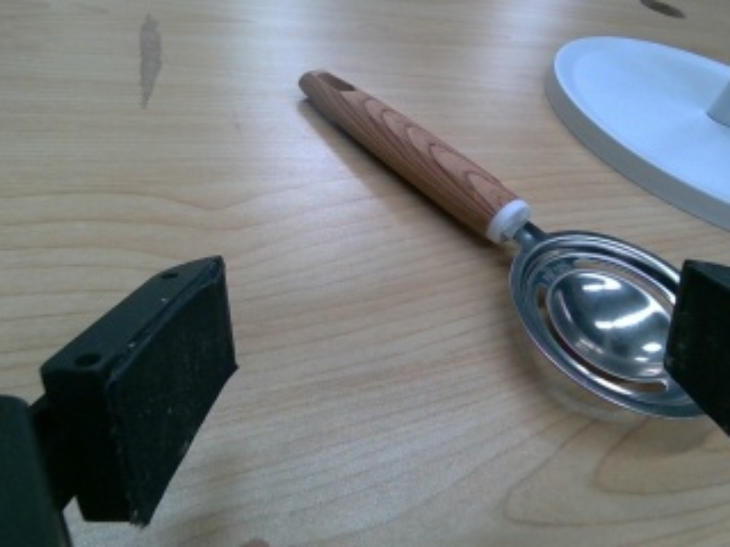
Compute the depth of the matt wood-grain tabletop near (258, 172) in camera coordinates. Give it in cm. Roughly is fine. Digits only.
19

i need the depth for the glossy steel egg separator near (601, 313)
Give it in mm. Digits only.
148

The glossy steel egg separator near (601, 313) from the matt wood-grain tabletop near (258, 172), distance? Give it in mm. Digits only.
129

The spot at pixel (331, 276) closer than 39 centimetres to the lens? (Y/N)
Y

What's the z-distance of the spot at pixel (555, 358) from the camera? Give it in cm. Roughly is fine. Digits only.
13

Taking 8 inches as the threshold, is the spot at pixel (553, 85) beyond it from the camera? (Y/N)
Y

